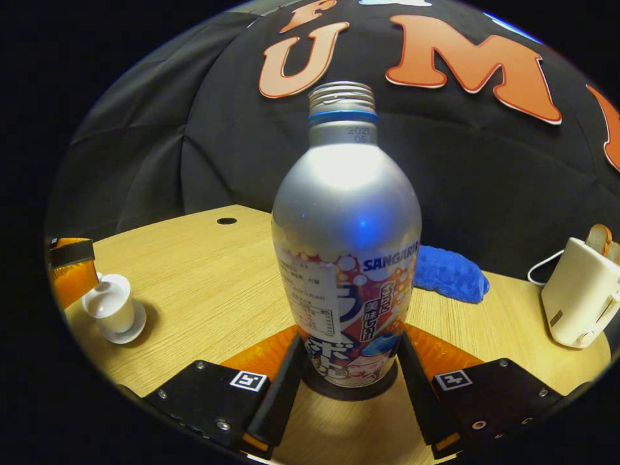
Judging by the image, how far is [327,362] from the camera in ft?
0.329

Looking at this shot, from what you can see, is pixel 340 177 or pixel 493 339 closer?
pixel 340 177

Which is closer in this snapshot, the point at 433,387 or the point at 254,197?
the point at 433,387

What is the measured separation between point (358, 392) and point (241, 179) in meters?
0.619

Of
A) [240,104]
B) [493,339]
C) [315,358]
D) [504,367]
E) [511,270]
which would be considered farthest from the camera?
[240,104]

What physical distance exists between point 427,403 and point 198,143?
77.2 cm

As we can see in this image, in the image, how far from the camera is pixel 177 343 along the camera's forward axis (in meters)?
0.149

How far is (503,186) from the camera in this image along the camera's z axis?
26.0 centimetres

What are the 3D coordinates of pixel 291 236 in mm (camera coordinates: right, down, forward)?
(-6, 1, 75)

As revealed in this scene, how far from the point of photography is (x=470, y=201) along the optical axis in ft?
1.021

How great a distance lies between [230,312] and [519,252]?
1.717 feet

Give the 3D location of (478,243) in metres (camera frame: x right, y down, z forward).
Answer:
(0.332, 0.015, 0.328)

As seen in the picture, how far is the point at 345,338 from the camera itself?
0.085 m

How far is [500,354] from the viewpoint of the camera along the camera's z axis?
0.135m

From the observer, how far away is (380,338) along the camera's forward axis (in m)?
0.087

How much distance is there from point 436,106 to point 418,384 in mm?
441

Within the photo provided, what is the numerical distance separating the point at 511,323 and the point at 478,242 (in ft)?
0.668

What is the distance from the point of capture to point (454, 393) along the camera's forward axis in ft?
0.137

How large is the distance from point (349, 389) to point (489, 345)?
0.672 feet

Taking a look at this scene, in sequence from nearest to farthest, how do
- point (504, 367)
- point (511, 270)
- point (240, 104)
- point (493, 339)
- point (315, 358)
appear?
point (504, 367) < point (315, 358) < point (493, 339) < point (511, 270) < point (240, 104)

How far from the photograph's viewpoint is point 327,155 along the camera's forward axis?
0.242 ft

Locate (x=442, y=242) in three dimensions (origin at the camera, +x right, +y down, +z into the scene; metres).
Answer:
(0.267, 0.017, 0.371)

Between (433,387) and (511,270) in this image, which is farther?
(511,270)
